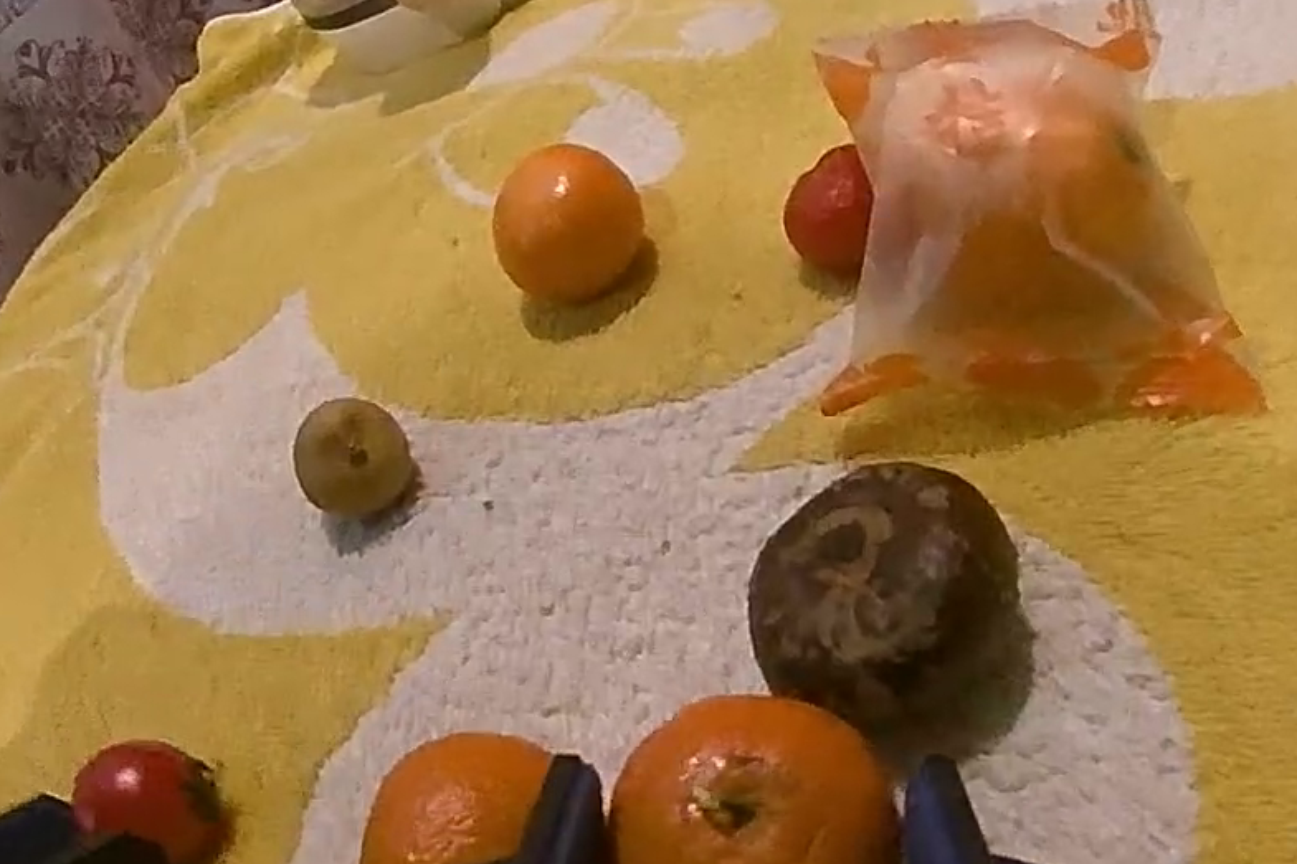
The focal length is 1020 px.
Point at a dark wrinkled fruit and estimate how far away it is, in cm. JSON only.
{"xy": [879, 605], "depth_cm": 13.5}
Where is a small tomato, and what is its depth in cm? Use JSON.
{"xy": [826, 205], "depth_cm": 20.4}
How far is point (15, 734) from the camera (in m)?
0.22
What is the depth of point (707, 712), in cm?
12.5
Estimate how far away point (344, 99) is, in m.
0.41
